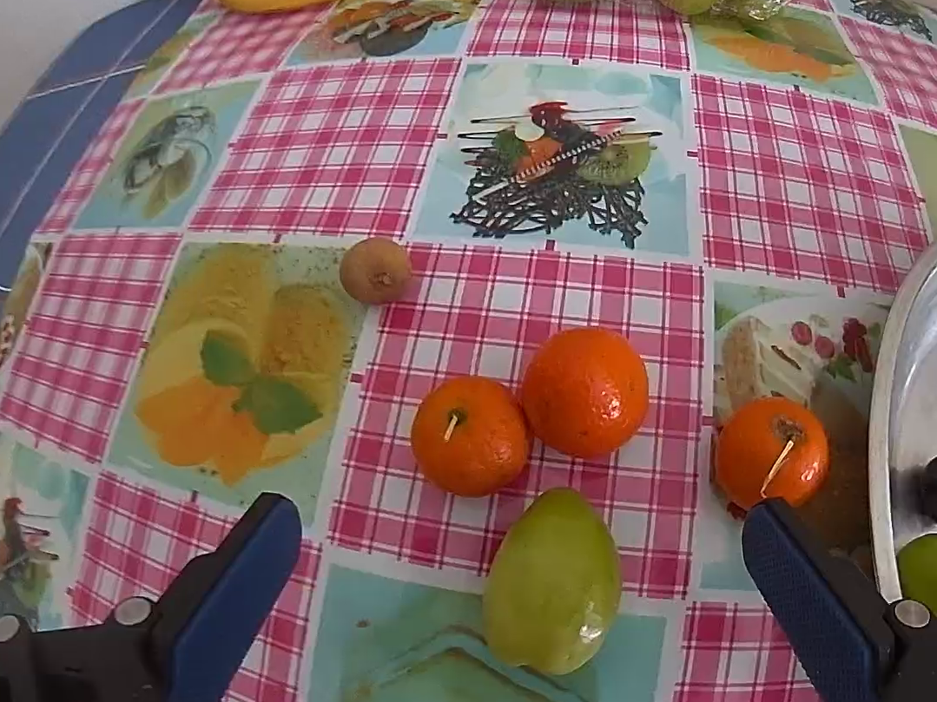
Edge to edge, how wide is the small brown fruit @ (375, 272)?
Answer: Probably around 2.6 cm.
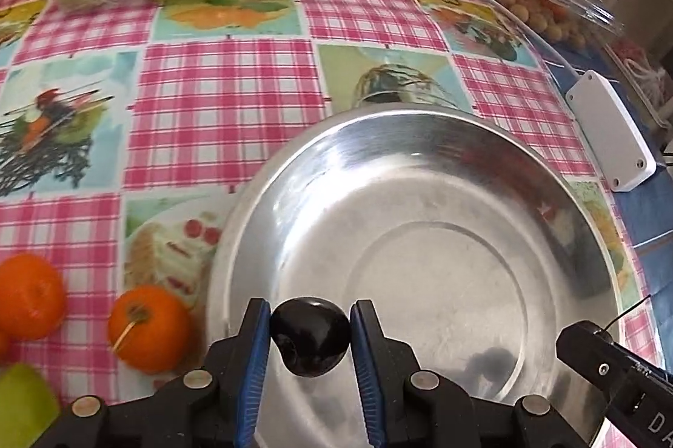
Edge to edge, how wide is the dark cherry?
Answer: Probably around 2.4 cm.
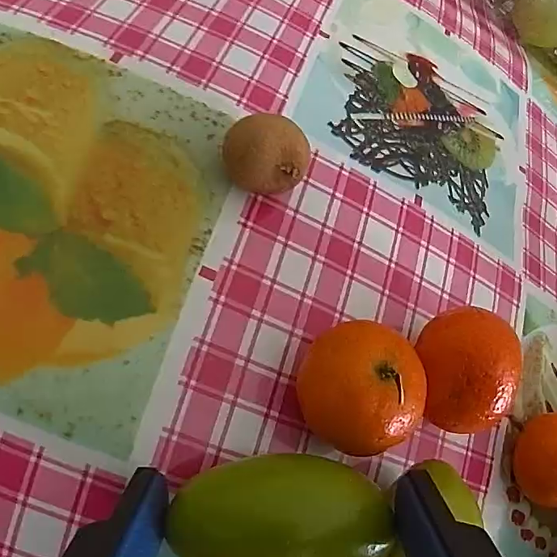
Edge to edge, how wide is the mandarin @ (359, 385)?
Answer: Probably around 3.5 cm.
